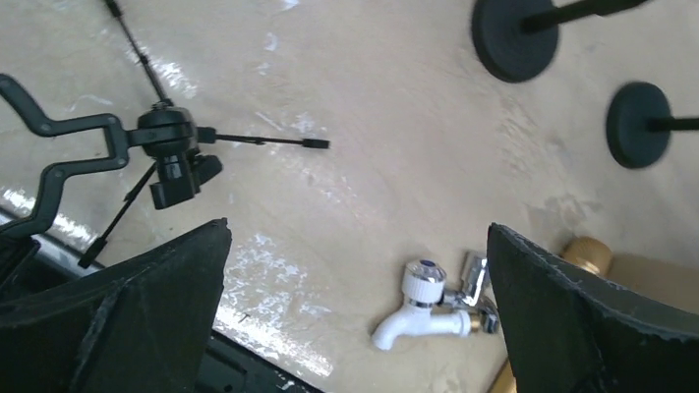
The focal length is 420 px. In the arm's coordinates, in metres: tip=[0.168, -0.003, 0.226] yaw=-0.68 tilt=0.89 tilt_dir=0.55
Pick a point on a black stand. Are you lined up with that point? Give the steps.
Black stand: pixel (515, 17)
Where the gripper would land, going straight down: (267, 184)
Gap right in the image ≈ 0.242 m
Gap up in the image ≈ 0.166 m
Image right, in the arm's axes = (cos(yaw), sin(yaw)) = (cos(-0.68), sin(-0.68)) = (0.778, -0.629)
Image up, in the arm's axes = (-sin(yaw), cos(yaw)) = (0.629, 0.778)
Move = gap right * image right + gap up * image up = 0.242 * (0.778, -0.629) + 0.166 * (0.629, 0.778) = (0.293, -0.023) m
Target = tip + move = (0.168, -0.003) + (0.293, -0.023) = (0.461, -0.026) m
Distance to move = sqrt(0.293^2 + (-0.023)^2) = 0.294 m
Lined up (within 0.02 m)? 0.294 >= 0.02, so no
